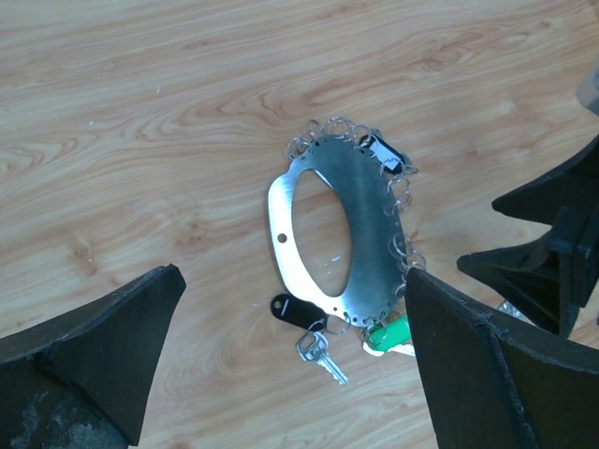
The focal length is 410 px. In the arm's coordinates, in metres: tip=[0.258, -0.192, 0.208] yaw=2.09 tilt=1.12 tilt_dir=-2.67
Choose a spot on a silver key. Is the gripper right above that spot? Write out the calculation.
Silver key: pixel (313, 343)
Going straight down, the gripper lands at: (261, 302)
Offset right in the picture ≈ 0.044 m
Offset up in the picture ≈ -0.033 m
Picture right, in the arm's axes = (cos(yaw), sin(yaw)) = (cos(2.09), sin(2.09)) = (-0.496, 0.868)
Picture up, in the arm's axes = (-sin(yaw), cos(yaw)) = (-0.868, -0.496)
Move = offset right · picture right + offset up · picture up = 0.044 · (-0.496, 0.868) + (-0.033) · (-0.868, -0.496) = (0.007, 0.055) m
New position = tip + move = (0.258, -0.192) + (0.007, 0.055) = (0.265, -0.137) m
Length of the move = √(0.007² + 0.055²) = 0.055 m
Lined up (within 0.02 m)? 0.055 ≥ 0.02, so no
